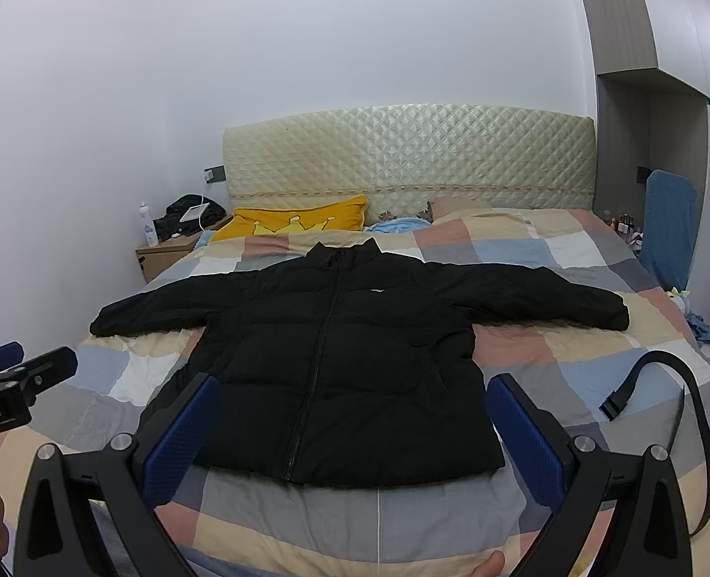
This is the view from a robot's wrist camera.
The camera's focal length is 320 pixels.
deeper of the jacket at x=346, y=357 and the surface at x=256, y=515: jacket at x=346, y=357
the bed at x=587, y=357 vs the surface at x=347, y=240 nearer: bed at x=587, y=357
depth excess of the surface at x=303, y=310 over the surface at x=248, y=353 (mm): 129
